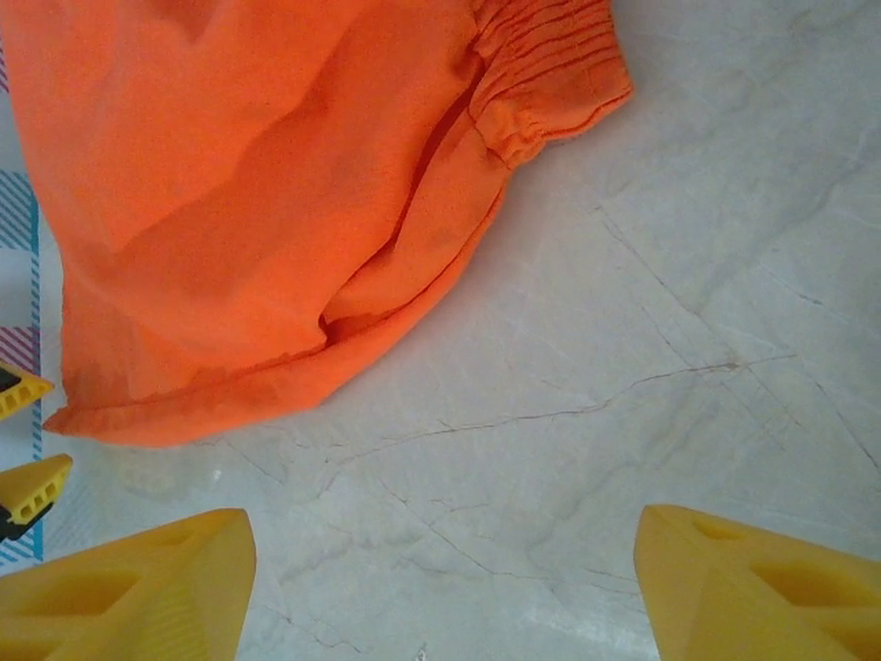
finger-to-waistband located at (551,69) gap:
4.5 inches.
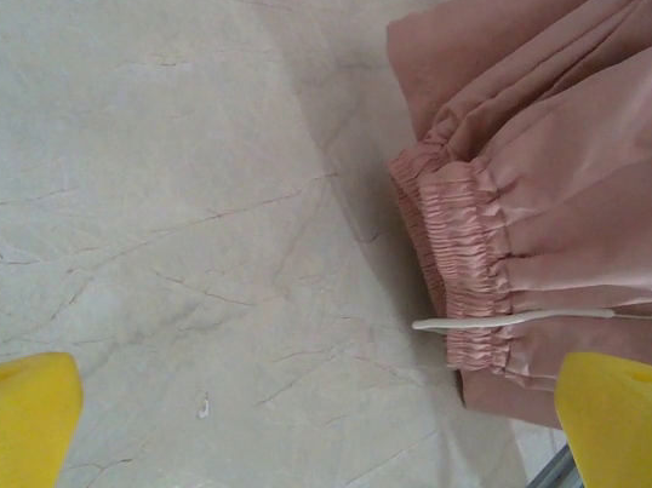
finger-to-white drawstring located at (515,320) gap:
8.1 inches.
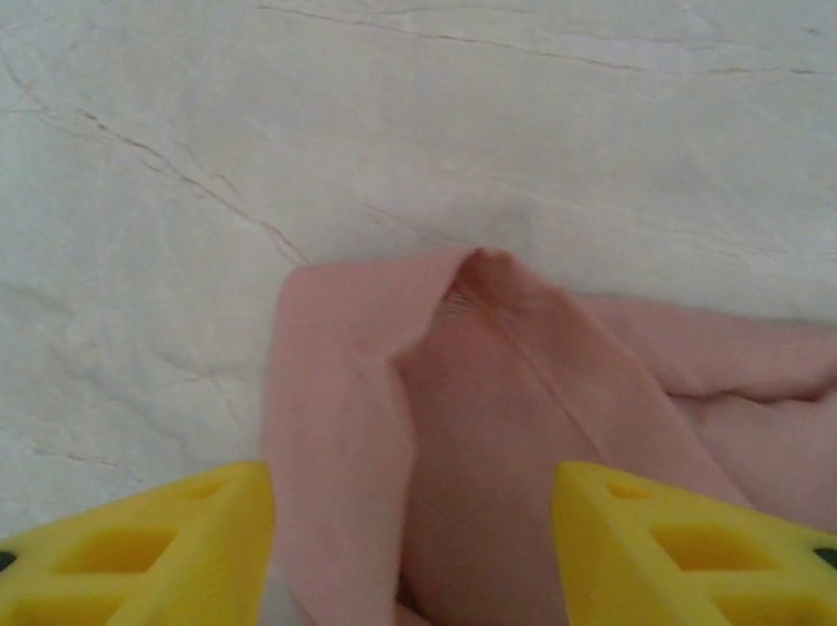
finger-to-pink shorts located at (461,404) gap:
2.0 inches.
